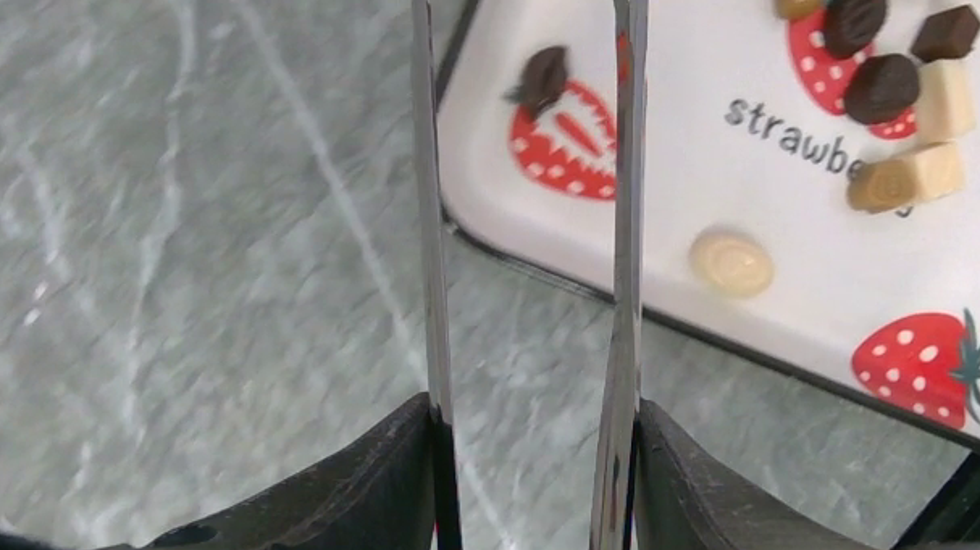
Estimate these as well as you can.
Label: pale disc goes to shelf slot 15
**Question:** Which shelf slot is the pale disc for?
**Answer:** Slot 15

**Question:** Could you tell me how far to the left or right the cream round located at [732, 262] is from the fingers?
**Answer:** 0.078m to the right

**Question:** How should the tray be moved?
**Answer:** Keep it level so the loose pieces on it don't slide off.

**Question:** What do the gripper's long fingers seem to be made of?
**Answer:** They seem to be made of shiny metal.

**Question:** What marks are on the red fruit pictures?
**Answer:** White dots

